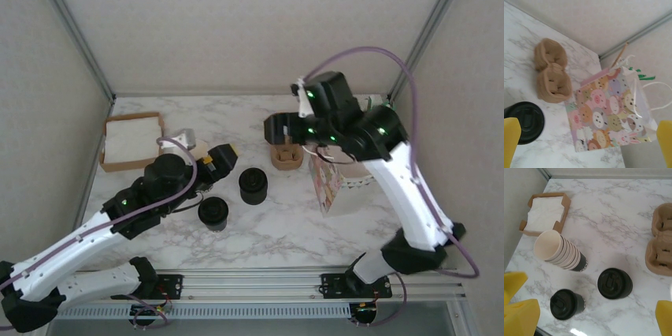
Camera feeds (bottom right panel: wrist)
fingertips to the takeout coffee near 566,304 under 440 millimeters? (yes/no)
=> yes
